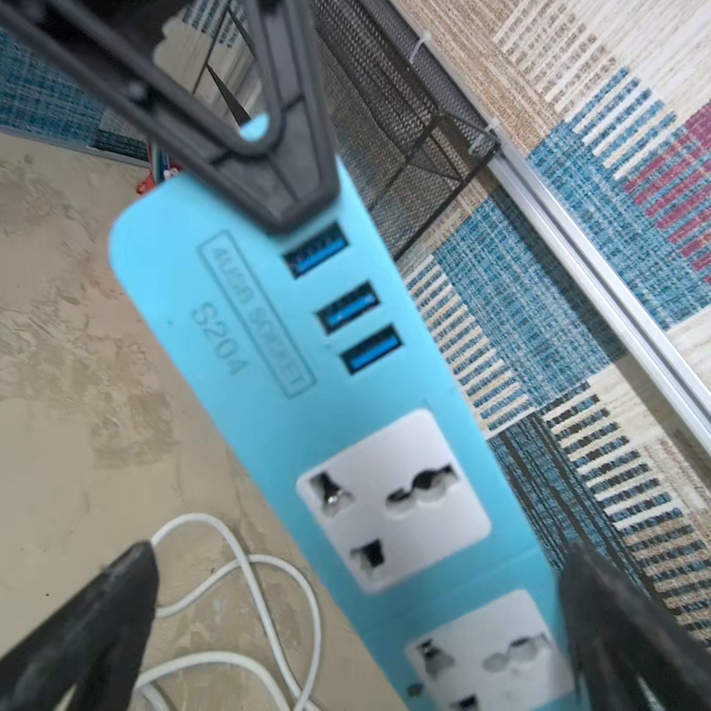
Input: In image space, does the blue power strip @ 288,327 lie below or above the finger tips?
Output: above
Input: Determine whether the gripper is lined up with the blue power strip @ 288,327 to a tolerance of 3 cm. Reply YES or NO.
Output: NO
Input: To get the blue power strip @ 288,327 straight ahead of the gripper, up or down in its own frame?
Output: up
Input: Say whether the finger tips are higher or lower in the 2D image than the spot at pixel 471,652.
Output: higher
